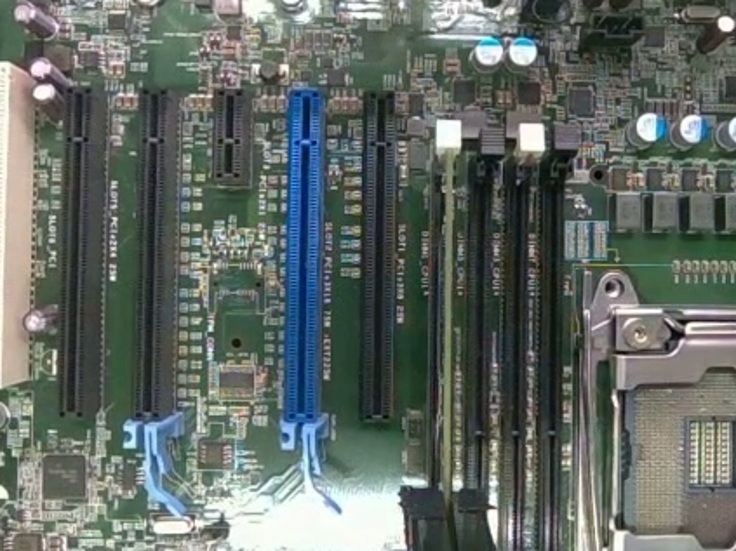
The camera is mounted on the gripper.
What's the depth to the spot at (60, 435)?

200 mm

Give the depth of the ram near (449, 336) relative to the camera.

192 mm

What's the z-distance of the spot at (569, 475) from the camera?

194 mm

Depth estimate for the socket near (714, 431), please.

191 mm

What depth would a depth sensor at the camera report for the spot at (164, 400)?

196 mm

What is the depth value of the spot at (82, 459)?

200 mm

